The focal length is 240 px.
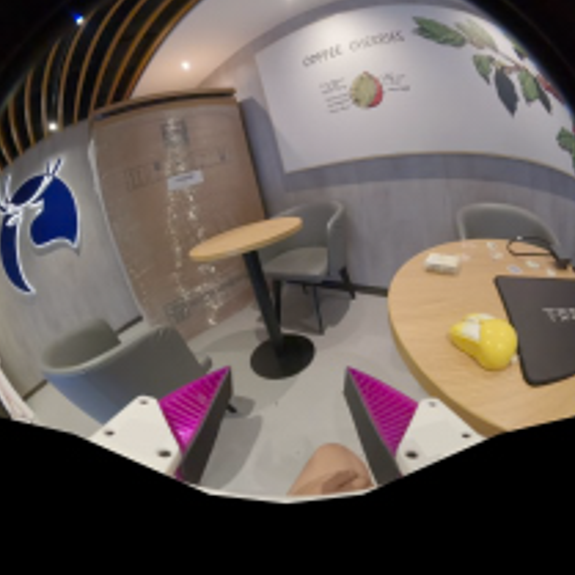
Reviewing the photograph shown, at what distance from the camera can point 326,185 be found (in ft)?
5.344

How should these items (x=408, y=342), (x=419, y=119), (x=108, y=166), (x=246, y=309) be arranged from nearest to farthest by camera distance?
1. (x=408, y=342)
2. (x=419, y=119)
3. (x=108, y=166)
4. (x=246, y=309)

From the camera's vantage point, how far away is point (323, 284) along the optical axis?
2135 mm

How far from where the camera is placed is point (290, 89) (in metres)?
1.300

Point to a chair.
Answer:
[524, 232]

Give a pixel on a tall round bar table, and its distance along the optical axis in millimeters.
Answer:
[251, 240], 955 millimeters

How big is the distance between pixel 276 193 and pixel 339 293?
101.4 centimetres

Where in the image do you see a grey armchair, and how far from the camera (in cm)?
[122, 367], 51.9 cm

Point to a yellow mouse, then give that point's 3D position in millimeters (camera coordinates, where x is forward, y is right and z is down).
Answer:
(482, 339), at (187, 208, 56)

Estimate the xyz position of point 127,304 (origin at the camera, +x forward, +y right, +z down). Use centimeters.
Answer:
(226.6, -178.8, 18.9)

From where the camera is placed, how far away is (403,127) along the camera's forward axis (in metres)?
1.054

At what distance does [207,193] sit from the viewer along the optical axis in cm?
167.9

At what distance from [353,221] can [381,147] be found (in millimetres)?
588

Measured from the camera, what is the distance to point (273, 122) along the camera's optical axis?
155.6 centimetres

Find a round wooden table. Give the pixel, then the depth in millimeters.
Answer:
(447,370), 206 millimeters

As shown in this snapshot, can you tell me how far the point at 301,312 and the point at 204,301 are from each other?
79.5 centimetres

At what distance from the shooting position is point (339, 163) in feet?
4.815

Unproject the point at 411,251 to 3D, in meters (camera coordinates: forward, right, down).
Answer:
(1.469, 0.839, -0.241)

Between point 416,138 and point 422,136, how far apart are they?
0.043m

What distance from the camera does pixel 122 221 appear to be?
4.290 ft

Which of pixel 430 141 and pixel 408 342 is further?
pixel 430 141

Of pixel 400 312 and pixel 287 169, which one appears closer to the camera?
pixel 400 312
